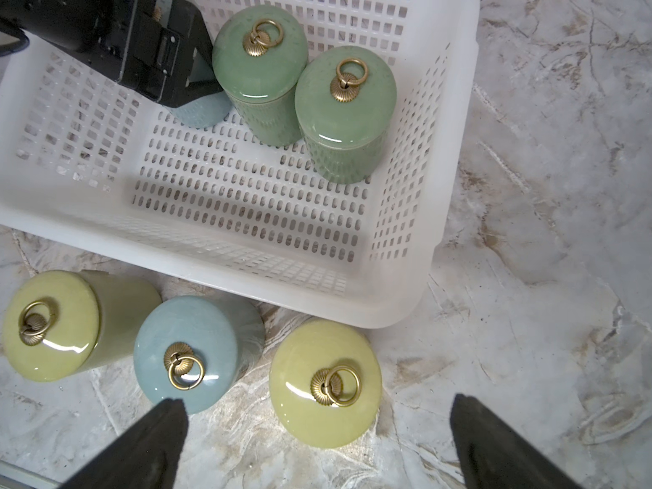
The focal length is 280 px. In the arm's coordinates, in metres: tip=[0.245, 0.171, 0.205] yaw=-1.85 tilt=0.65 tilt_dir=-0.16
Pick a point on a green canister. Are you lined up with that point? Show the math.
Green canister: pixel (260, 44)
Going straight down, the gripper lands at: (334, 358)
Error right in the picture ≈ -0.056 m
Error up in the picture ≈ 0.218 m
Picture right, in the arm's axes = (cos(yaw), sin(yaw)) = (cos(-1.85), sin(-1.85)) = (-0.276, -0.961)
Picture up, in the arm's axes = (-sin(yaw), cos(yaw)) = (0.961, -0.276)
Move = error right × picture right + error up × picture up = -0.056 × (-0.276, -0.961) + 0.218 × (0.961, -0.276) = (0.225, -0.006) m
Target = tip + move = (0.245, 0.171) + (0.225, -0.006) = (0.470, 0.165) m
Length of the move = √(0.225² + (-0.006)²) = 0.225 m
Lined up (within 0.02 m)? 0.225 ≥ 0.02, so no
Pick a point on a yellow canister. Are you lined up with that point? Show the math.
Yellow canister: pixel (75, 318)
Going straight down, the gripper lands at: (334, 358)
Error right in the picture ≈ -0.191 m
Error up in the picture ≈ 0.023 m
Picture right, in the arm's axes = (cos(yaw), sin(yaw)) = (cos(-1.85), sin(-1.85)) = (-0.276, -0.961)
Picture up, in the arm's axes = (-sin(yaw), cos(yaw)) = (0.961, -0.276)
Move = error right × picture right + error up × picture up = -0.191 × (-0.276, -0.961) + 0.023 × (0.961, -0.276) = (0.075, 0.177) m
Target = tip + move = (0.245, 0.171) + (0.075, 0.177) = (0.320, 0.348) m
Length of the move = √(0.075² + 0.177²) = 0.192 m
Lined up (within 0.02 m)? 0.192 ≥ 0.02, so no
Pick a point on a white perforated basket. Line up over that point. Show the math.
White perforated basket: pixel (204, 205)
Going straight down, the gripper lands at: (334, 358)
Error right in the picture ≈ -0.144 m
Error up in the picture ≈ 0.130 m
Picture right, in the arm's axes = (cos(yaw), sin(yaw)) = (cos(-1.85), sin(-1.85)) = (-0.276, -0.961)
Picture up, in the arm's axes = (-sin(yaw), cos(yaw)) = (0.961, -0.276)
Move = error right × picture right + error up × picture up = -0.144 × (-0.276, -0.961) + 0.130 × (0.961, -0.276) = (0.165, 0.103) m
Target = tip + move = (0.245, 0.171) + (0.165, 0.103) = (0.410, 0.274) m
Length of the move = √(0.165² + 0.103²) = 0.195 m
Lined up already (within 0.02 m)? 0.195 ≥ 0.02, so no
